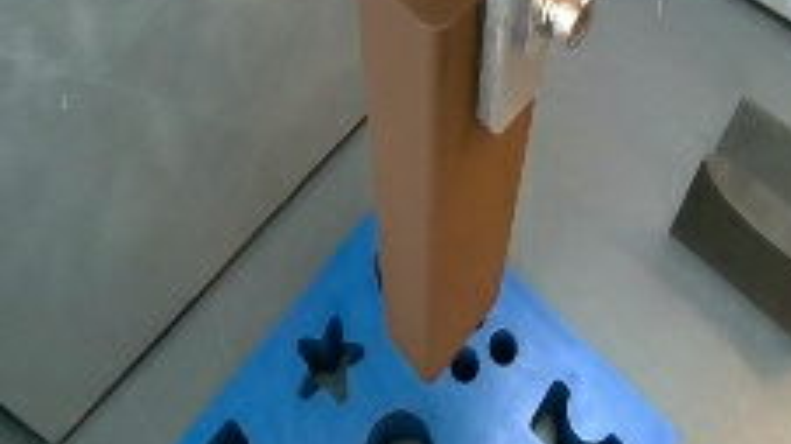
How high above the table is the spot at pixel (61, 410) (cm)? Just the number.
1.7
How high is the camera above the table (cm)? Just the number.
39.0
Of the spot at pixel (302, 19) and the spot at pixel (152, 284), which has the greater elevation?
spot at pixel (302, 19)
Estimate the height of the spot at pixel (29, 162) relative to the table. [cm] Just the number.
13.2
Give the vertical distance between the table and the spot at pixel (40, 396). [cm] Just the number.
3.3
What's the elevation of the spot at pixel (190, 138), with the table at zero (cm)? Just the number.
8.1
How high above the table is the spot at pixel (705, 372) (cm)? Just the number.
0.0
